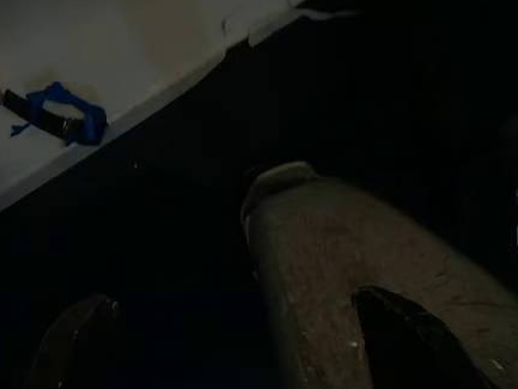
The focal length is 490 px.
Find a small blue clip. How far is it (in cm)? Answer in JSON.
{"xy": [58, 116], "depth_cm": 40.6}
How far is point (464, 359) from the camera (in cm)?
7.9
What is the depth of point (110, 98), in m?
0.411
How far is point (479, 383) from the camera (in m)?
0.074
